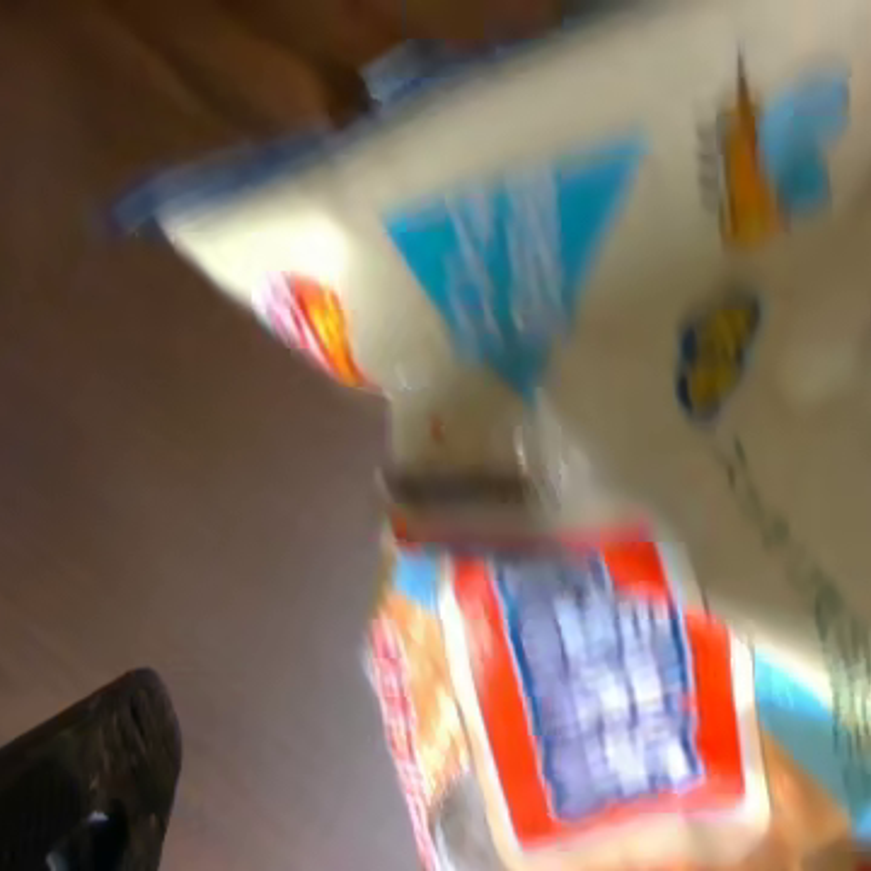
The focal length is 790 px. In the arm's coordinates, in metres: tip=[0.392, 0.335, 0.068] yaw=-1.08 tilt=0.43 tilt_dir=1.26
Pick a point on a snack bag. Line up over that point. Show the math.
Snack bag: at (574, 257)
Where the gripper would land: (610, 636)
Gap right in the picture ≈ 0.002 m
Gap up in the picture ≈ 0.055 m
Picture right, in the arm's axes = (cos(yaw), sin(yaw)) = (cos(-1.08), sin(-1.08)) = (0.471, -0.882)
Picture up, in the arm's axes = (-sin(yaw), cos(yaw)) = (0.882, 0.471)
Move = gap right * picture right + gap up * picture up = 0.002 * (0.471, -0.882) + 0.055 * (0.882, 0.471) = (0.049, 0.024) m
Goal = tip + move = (0.392, 0.335) + (0.049, 0.024) = (0.441, 0.359) m
Distance to move = sqrt(0.049^2 + 0.024^2) = 0.055 m
Lined up before moving (within 0.02 m)? 0.055 >= 0.02, so no
